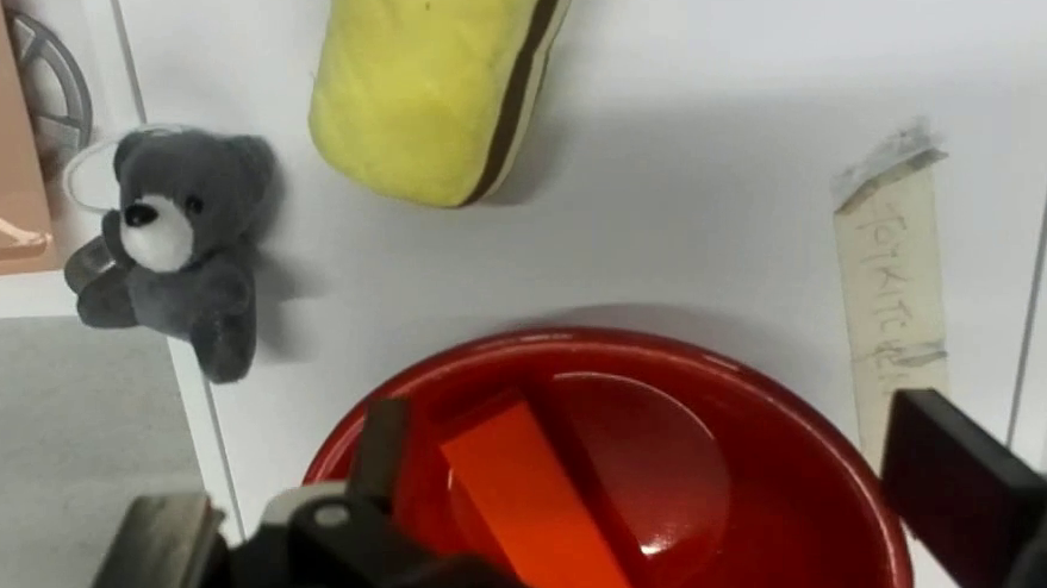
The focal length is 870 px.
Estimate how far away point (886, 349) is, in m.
0.24
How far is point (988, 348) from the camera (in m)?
0.24
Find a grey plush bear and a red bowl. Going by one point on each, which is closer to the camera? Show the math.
Grey plush bear: at (170, 249), depth ≈ 21.7 cm
Red bowl: at (727, 487), depth ≈ 26.2 cm
Depths: 21.7 < 26.2
Closer: grey plush bear
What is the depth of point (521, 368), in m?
0.22
